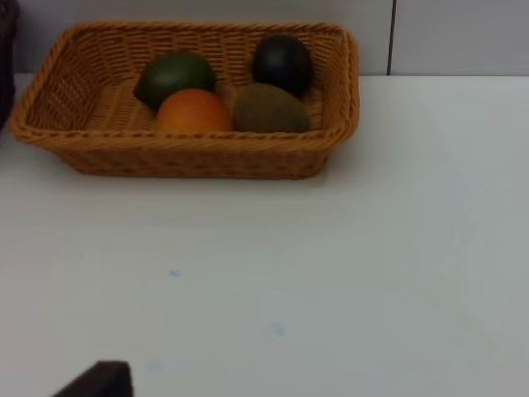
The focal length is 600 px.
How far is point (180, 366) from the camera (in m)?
0.38
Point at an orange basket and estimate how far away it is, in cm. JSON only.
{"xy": [191, 154], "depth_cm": 46.5}
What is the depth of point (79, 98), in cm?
54.7
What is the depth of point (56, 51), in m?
0.53
